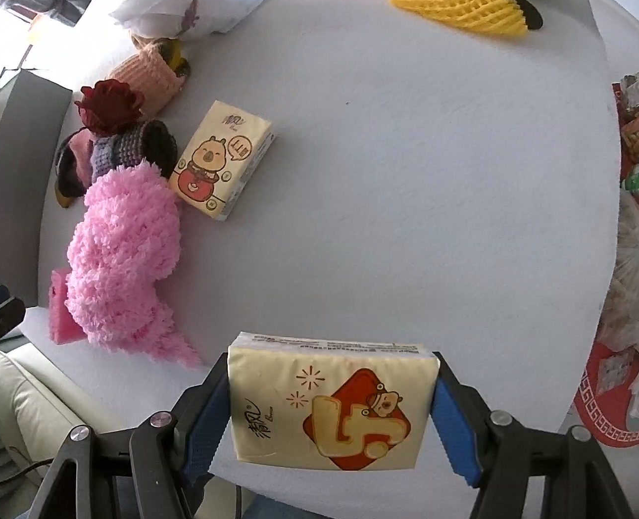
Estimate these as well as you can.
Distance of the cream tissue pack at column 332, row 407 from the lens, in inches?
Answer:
3.8 inches.
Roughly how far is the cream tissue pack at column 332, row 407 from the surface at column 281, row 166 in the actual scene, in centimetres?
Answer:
16.5 centimetres.
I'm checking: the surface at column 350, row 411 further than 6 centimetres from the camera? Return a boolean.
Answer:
True
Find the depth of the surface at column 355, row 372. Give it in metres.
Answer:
0.096 metres.
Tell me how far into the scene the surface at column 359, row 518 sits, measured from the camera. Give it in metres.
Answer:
0.195 metres.
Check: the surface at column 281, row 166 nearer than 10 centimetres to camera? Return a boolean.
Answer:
False
